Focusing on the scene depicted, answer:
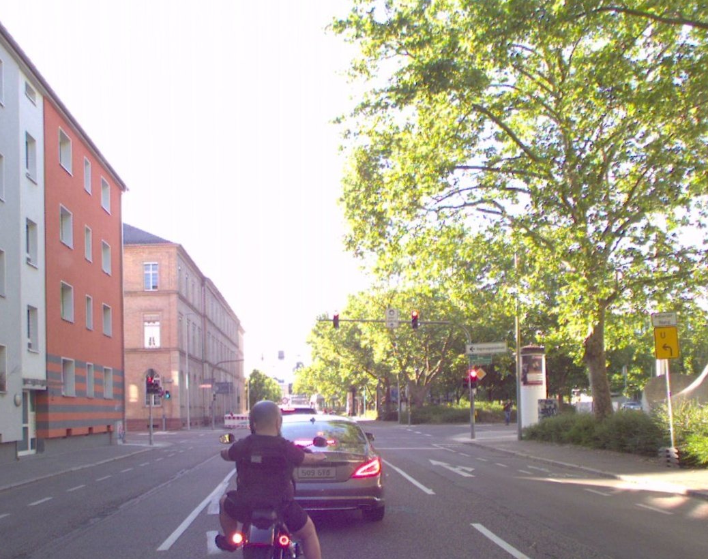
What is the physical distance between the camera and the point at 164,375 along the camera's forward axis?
47005mm

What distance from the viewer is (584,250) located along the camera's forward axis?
1904 cm

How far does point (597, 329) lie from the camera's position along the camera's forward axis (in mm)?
21676

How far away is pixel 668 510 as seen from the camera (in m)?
9.67

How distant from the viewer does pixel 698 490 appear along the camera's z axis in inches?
454

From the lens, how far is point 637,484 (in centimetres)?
1302

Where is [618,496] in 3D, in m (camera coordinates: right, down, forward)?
(4.39, 3.63, 11.12)

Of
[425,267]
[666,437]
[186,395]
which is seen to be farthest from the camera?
[186,395]

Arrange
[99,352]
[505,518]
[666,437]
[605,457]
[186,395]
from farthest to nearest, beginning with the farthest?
[186,395], [99,352], [605,457], [666,437], [505,518]

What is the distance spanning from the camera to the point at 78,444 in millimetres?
24041

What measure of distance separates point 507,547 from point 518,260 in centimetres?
2120

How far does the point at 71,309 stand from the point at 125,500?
15165 millimetres

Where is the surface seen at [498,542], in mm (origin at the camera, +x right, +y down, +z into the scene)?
(1582, 2869, 7102)

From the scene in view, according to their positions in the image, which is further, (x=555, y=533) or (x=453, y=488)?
(x=453, y=488)

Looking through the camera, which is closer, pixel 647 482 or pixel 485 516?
pixel 485 516

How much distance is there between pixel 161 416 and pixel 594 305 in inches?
1386

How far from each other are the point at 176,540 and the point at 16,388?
13856 millimetres

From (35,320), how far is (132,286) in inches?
1093

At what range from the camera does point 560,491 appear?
11.8m

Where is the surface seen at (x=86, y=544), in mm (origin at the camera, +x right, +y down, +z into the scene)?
(-3143, 3025, 7066)

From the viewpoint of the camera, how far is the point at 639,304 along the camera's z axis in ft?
82.4

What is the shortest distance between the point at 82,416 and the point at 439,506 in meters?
18.9

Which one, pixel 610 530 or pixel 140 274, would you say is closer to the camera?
pixel 610 530
